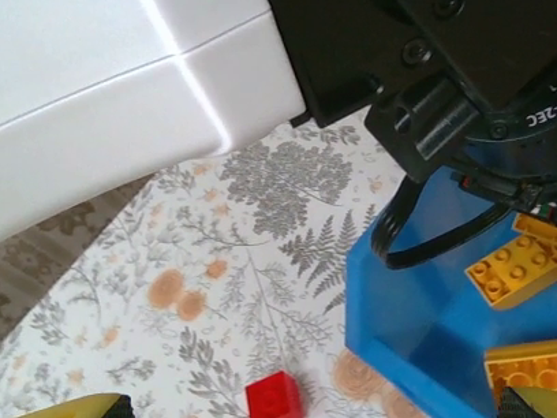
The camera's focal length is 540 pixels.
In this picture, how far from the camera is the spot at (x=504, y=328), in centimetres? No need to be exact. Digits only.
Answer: 33
